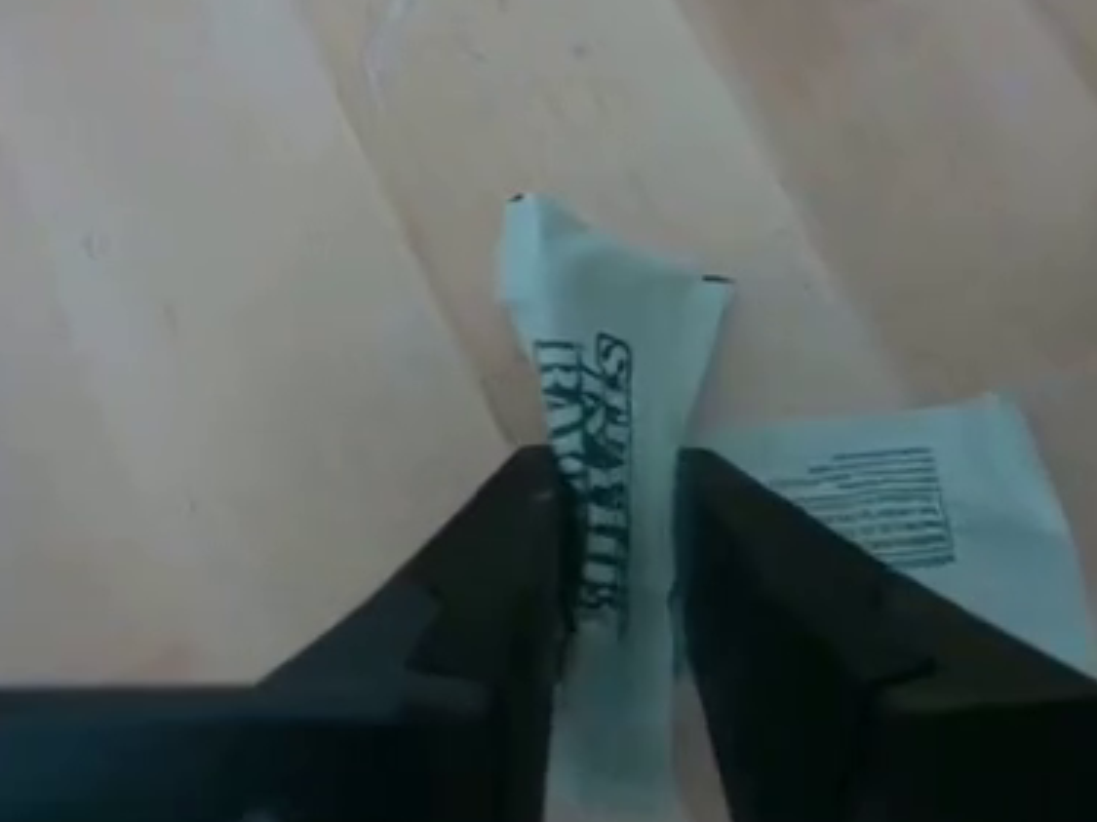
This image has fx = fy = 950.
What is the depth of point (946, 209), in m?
0.12
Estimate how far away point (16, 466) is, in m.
0.11
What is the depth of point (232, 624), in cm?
10.8
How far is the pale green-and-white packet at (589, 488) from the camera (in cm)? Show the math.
True size ~ 5.9 cm
Edges: (557, 757), (620, 240)
Size in the image = sqrt((620 - 557)**2 + (757 - 240)**2) = 521 px
Distance = focal length * true size / size in the image = 950 * 5.9 / 521 = 10.8 cm
